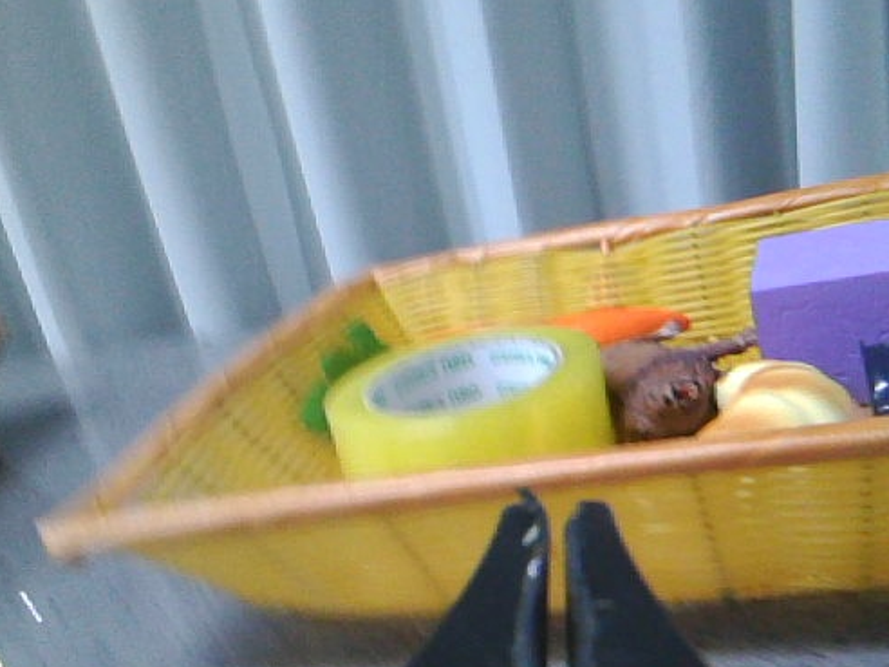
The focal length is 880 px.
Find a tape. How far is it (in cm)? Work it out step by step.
Pixel: (400, 423)
Endpoints: (329, 419), (604, 381)
Apparent size = √((604 - 329)² + (419 - 381)²) = 278 px
True size ≈ 10.7 cm
Distance = focal length · true size / apparent size = 880 · 10.7 / 278 = 33.9 cm
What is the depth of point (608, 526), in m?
0.104
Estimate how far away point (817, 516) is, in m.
0.236
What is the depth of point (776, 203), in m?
0.469
